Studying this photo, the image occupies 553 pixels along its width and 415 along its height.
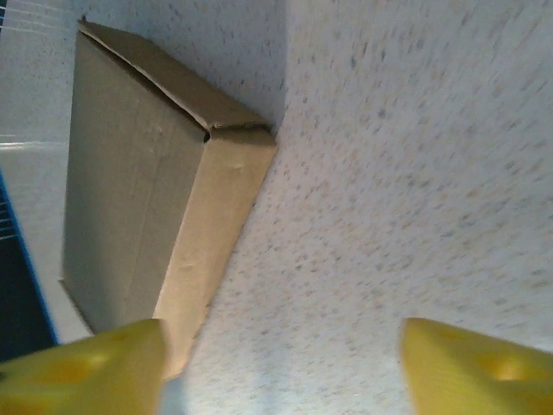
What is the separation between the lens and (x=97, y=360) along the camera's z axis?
0.230ft

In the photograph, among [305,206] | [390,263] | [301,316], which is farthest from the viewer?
[301,316]

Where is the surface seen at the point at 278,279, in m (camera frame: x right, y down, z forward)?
(0.001, 0.049, 0.242)

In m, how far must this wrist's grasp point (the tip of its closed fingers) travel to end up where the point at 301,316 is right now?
0.15

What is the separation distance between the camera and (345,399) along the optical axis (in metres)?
0.23

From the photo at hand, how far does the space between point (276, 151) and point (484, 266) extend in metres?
0.13

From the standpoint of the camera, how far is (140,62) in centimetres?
22.1

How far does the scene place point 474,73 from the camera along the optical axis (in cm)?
14.5

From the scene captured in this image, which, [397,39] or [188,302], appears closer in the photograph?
[397,39]

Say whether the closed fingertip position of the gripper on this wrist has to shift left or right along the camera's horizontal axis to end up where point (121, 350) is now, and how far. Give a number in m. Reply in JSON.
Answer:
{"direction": "left", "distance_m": 0.035}

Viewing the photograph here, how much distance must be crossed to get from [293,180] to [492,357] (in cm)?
15.9

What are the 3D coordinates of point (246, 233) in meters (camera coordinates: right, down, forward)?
(-0.023, 0.016, 0.253)

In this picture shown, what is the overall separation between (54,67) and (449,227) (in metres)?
0.47

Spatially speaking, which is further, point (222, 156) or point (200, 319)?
point (200, 319)

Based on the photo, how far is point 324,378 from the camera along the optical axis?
23.3 cm

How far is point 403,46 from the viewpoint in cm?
16.1

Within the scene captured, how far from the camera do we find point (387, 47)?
0.542 ft

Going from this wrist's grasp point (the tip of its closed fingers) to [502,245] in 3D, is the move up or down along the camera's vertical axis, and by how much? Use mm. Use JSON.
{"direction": "up", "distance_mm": 19}

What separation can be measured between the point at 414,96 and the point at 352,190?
0.06 m

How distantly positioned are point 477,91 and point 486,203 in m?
0.05

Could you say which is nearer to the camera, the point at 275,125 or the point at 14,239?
the point at 275,125

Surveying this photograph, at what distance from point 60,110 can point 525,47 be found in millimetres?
478

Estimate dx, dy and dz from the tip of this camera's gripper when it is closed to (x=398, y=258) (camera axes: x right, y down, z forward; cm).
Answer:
(6.4, -0.9, 9.0)

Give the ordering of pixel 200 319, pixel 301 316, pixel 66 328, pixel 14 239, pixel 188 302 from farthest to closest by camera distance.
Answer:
1. pixel 14 239
2. pixel 66 328
3. pixel 200 319
4. pixel 188 302
5. pixel 301 316

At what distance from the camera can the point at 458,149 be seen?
0.15 meters

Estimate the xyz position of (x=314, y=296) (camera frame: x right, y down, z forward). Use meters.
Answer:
(0.025, 0.056, 0.224)

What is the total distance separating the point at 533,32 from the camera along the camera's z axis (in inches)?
5.14
